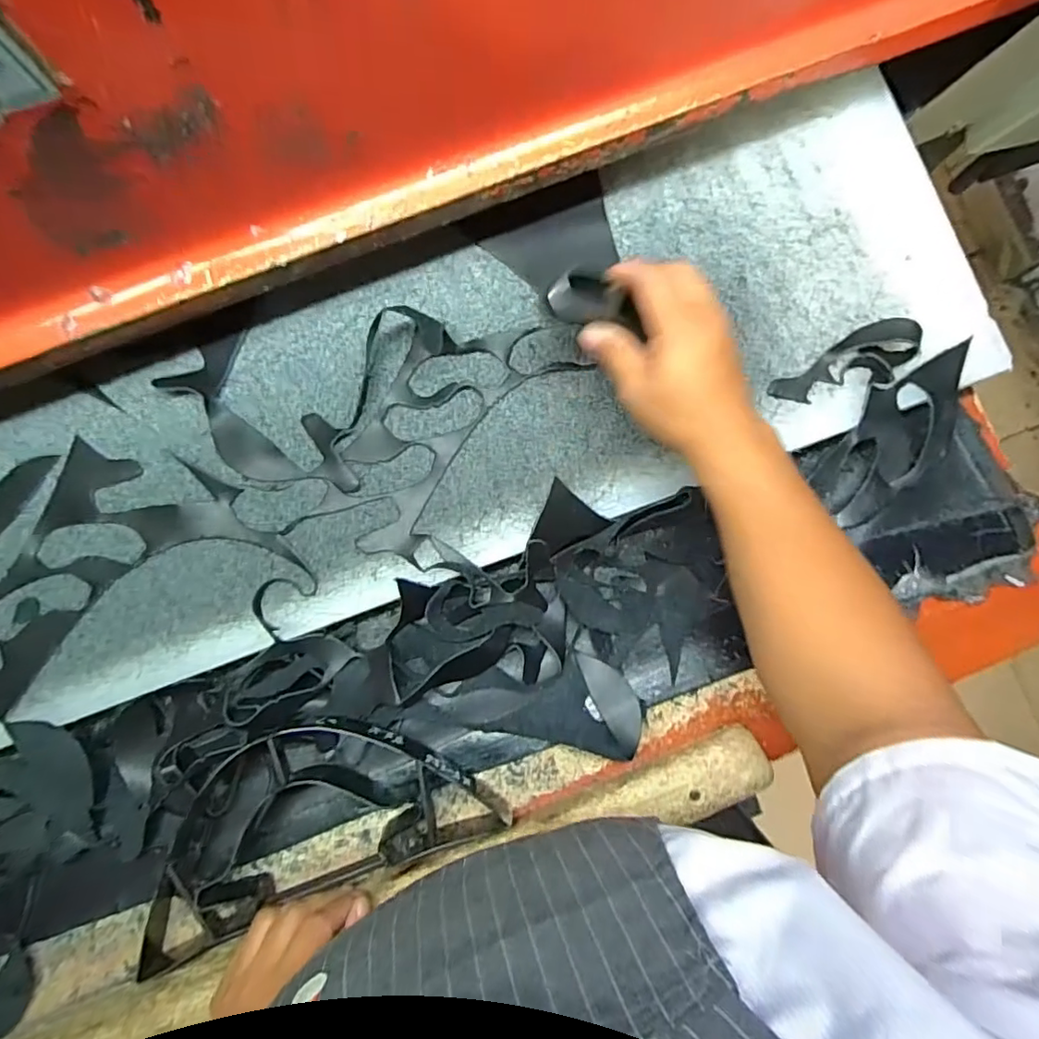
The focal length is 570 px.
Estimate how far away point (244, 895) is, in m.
0.399
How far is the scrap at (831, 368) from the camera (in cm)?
45.1
